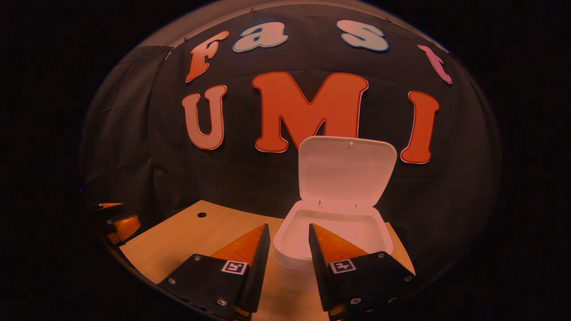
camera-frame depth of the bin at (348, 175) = 0.271 meters
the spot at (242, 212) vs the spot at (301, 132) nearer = the spot at (301, 132)
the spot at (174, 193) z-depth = 0.595 meters
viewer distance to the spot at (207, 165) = 0.572 meters
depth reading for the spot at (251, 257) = 0.085 meters
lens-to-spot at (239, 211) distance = 0.623 meters
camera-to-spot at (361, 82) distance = 0.298 meters
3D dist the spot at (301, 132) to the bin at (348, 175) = 0.202 meters
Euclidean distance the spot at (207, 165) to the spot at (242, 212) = 0.296 meters
